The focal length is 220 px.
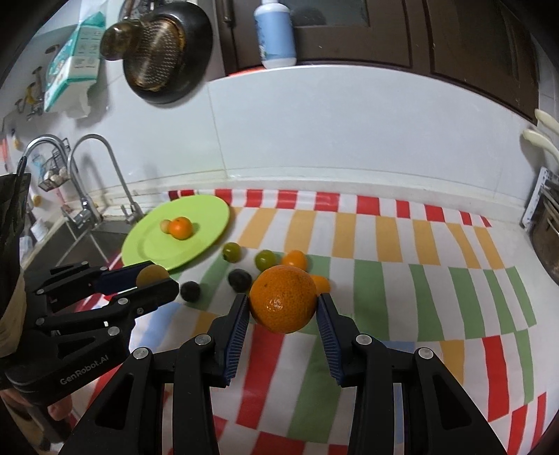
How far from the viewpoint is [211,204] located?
39.4 centimetres

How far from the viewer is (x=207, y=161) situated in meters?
0.405

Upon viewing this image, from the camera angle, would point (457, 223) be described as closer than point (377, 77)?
No

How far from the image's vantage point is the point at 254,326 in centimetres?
21.7

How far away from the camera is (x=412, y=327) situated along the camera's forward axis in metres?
0.189

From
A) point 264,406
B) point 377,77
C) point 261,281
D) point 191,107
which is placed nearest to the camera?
point 261,281

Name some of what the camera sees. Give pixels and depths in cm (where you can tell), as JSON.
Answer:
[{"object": "hanging strainer", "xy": [157, 53]}, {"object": "sink", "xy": [87, 242]}, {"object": "curved tap", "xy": [122, 180], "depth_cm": 35.9}]

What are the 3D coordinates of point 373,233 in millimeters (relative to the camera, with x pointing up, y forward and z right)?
(11, 310, 139)

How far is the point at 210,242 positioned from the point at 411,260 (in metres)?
0.290

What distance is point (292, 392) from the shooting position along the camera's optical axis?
0.159 m

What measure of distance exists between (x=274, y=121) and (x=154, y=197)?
14.33 inches

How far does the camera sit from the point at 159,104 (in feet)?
1.066

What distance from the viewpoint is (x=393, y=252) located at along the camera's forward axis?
276 mm

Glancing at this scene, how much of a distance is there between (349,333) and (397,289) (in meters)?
0.189

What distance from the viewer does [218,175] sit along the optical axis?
1.385ft

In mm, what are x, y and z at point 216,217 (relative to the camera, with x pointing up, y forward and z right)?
(39, 361, -114)

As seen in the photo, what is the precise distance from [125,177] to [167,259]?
38.5 cm

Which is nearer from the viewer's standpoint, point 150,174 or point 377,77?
point 377,77
